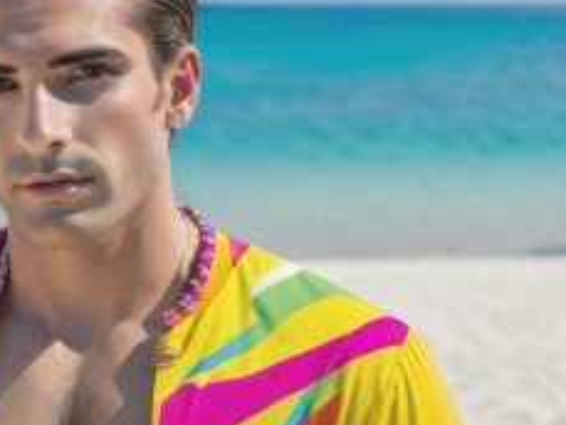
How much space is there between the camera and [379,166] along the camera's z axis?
27428mm

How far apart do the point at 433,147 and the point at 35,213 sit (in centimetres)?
2898

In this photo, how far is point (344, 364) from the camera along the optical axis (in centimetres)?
181

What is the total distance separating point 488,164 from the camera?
2798 centimetres

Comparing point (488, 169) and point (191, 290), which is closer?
point (191, 290)

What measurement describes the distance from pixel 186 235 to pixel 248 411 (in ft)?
0.90

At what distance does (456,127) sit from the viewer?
34037mm

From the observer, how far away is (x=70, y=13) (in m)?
1.79

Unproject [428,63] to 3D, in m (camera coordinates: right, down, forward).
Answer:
(4.16, -4.28, 46.90)

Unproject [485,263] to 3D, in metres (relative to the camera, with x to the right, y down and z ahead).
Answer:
(1.71, 0.43, 13.87)

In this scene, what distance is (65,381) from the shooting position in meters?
1.87

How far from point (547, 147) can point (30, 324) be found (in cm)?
2946

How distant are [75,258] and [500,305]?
9.36 metres

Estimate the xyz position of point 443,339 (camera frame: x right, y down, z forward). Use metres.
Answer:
(0.95, 0.75, 9.68)

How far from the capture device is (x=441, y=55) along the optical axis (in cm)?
4850

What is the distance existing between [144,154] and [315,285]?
0.26 metres

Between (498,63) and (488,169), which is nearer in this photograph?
(488,169)

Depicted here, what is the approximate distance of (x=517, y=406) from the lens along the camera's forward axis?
25.8ft

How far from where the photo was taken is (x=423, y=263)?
14106 millimetres

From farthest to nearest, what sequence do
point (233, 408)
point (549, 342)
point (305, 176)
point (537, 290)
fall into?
1. point (305, 176)
2. point (537, 290)
3. point (549, 342)
4. point (233, 408)

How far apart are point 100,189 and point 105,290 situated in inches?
6.2

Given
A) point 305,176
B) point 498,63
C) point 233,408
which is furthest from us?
point 498,63

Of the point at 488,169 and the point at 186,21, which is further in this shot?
the point at 488,169
